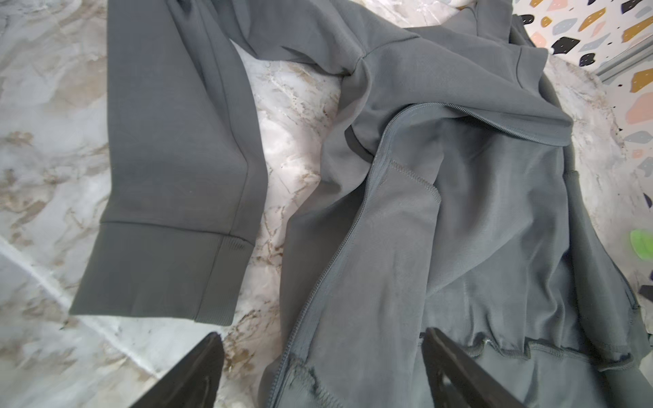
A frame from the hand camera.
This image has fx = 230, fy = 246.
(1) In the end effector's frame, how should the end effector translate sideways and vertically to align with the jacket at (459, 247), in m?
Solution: Right 0.133 m and down 0.036 m.
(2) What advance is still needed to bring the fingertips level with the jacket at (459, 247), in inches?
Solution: Approximately 4.6 in.
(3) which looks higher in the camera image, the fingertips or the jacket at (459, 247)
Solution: The jacket at (459, 247).
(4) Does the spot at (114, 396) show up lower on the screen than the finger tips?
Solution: Yes.
